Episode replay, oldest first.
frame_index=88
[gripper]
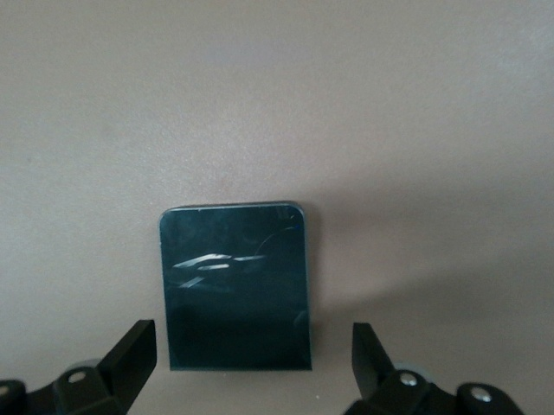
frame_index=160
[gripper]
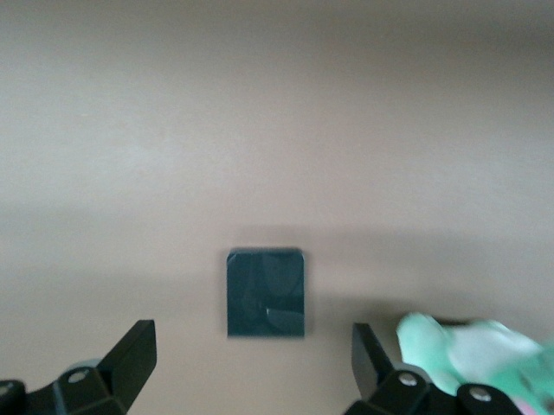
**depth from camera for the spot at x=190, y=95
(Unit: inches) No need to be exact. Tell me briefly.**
Around 13 inches.

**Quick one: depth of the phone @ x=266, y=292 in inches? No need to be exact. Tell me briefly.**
The camera is 13 inches from the phone @ x=266, y=292.

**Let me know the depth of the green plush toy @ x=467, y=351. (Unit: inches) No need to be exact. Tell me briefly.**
I'd estimate 10 inches.

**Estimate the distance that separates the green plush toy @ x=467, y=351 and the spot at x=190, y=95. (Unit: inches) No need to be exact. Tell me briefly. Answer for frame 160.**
Best guess: 13 inches.

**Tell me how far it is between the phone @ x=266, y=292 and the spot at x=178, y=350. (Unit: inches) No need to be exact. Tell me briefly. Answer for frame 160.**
My estimate is 4 inches.

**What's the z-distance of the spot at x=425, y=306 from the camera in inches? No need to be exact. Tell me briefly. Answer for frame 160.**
Approximately 13 inches.

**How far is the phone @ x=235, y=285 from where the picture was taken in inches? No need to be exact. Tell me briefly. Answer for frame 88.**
7 inches, roughly.

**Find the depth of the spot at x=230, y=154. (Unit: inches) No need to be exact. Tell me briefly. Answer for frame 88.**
The spot at x=230, y=154 sits about 7 inches away.

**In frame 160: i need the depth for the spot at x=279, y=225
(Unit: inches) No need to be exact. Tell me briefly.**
Approximately 13 inches.

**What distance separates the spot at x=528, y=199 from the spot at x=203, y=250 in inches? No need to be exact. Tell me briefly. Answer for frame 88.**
That's roughly 6 inches.

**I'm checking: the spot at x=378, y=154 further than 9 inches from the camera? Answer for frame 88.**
no

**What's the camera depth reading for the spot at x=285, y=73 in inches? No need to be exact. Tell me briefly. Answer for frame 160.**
13 inches.

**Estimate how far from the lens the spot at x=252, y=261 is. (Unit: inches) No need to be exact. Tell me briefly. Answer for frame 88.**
Estimated at 7 inches.

